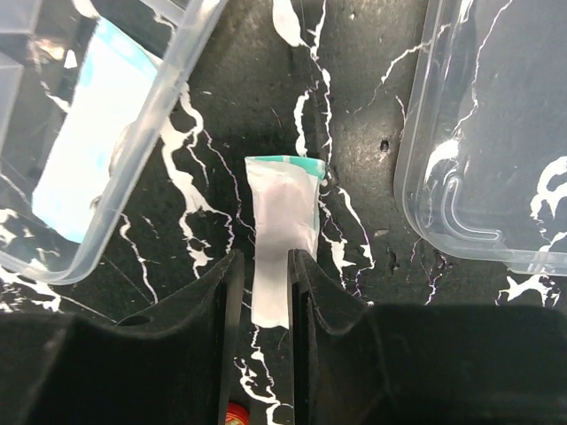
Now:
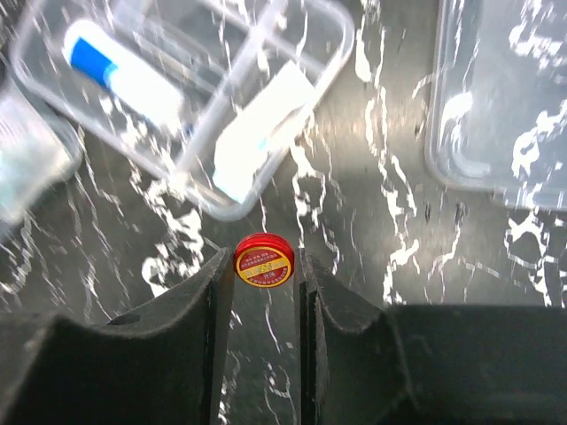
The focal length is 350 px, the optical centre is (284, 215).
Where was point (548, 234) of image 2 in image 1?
[558, 294]
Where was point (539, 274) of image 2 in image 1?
hidden
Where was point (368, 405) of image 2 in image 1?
on the gripper
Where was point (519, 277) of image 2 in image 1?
hidden
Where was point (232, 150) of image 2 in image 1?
[62, 185]
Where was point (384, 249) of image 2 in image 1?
hidden
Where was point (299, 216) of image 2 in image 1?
[197, 267]
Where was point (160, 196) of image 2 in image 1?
out of view
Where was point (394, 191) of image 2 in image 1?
[342, 240]
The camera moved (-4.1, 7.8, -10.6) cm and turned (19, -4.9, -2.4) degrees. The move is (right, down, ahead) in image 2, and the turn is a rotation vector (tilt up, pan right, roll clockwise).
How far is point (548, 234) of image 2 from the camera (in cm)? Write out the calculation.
In image 1: (558, 294)
Lens distortion: small
Corrected for the turn = (558, 294) rotated by (-19, 4.9, 2.4) degrees = (654, 461)
Parallax in y = 461 - 234 = 227 px
Pixels from centre = 461 - 215 = 246 px
Depth = (focal length × move down - pixels from centre × move ahead) / parallax = (350 × 7.8 - 246 × (-10.6)) / 227 = (2730 - (-2607.6)) / 227 = 5337.6 / 227 = 23.5 cm
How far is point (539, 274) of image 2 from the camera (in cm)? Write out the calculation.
In image 1: hidden, so can't triangulate
Estimated depth ≈ 24.1 cm
